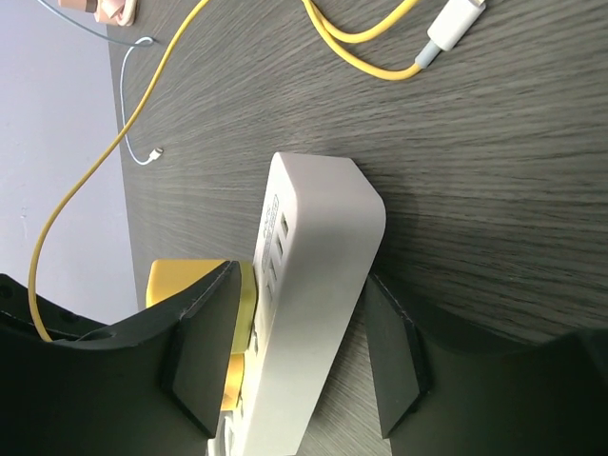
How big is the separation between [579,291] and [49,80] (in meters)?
0.839

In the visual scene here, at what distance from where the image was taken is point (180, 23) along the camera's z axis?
318mm

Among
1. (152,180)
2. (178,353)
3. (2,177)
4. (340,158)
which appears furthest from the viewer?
(2,177)

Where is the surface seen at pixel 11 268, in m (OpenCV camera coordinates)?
(-0.537, 0.076, 0.681)

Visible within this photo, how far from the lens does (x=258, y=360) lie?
0.494 ft

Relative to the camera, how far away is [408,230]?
0.436 ft

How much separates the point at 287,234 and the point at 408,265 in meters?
0.048

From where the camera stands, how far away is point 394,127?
133 millimetres

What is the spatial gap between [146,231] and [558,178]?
572 millimetres

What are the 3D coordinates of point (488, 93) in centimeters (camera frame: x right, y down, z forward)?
(5.1, -3.7, 10.3)

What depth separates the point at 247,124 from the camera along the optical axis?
0.760 ft

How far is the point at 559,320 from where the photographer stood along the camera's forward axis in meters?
0.094

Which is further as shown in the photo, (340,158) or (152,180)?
(152,180)

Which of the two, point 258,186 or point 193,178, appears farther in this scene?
point 193,178

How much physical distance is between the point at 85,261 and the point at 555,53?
2.723 feet

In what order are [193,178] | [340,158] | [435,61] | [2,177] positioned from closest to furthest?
[435,61], [340,158], [193,178], [2,177]

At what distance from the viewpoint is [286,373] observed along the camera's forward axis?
0.148m

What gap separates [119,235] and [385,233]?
74.9 centimetres

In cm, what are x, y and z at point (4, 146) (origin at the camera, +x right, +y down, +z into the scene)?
(-52.8, -14.4, 65.2)

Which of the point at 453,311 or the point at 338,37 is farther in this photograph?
the point at 338,37

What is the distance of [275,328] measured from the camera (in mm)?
133

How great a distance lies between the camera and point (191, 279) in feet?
0.511

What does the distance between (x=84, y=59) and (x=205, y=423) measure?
2.632 feet
